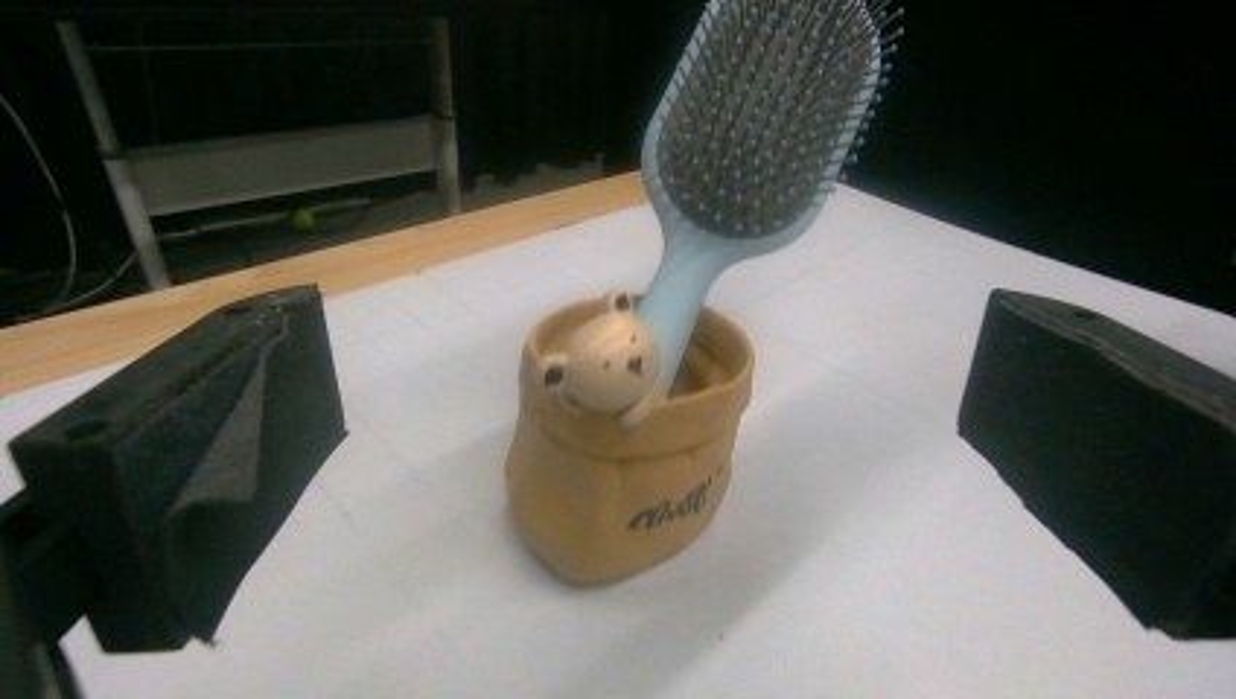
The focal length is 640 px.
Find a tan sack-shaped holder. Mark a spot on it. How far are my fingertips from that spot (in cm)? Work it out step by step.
Where the fingertips would meet: at (646, 322), depth ≈ 10.8 cm
Tan sack-shaped holder: at (628, 467), depth ≈ 19.1 cm
Ahead = object depth − fingertip depth = 19.1 − 10.8 = 8.3 cm
Right of the fingertips ≈ -0.2 cm
Down from the fingertips ≈ 4.0 cm
Straight-line distance = √(ahead² + right² + down²) = √(8.3² + (-0.2)² + 4.0²) = 9.2 cm
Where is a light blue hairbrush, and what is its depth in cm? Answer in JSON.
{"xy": [759, 138], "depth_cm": 22.1}
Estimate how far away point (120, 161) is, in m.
1.273
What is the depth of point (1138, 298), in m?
0.460
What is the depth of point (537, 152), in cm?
244.9
